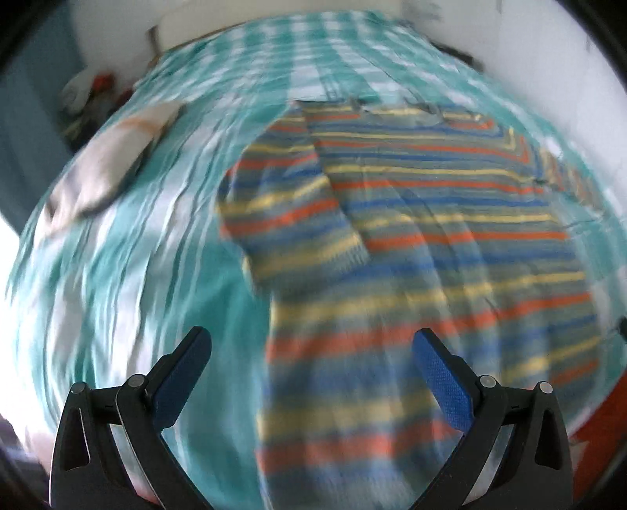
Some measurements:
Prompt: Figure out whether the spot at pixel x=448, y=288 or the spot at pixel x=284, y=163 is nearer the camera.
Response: spot at pixel x=448, y=288

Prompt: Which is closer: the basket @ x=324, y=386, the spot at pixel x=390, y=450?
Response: Basket not found

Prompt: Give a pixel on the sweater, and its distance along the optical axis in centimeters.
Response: x=431, y=255, 19 cm

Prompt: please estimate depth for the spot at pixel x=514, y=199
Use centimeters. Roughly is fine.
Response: 23

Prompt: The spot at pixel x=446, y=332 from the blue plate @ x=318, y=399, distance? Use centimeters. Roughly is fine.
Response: No blue plate visible

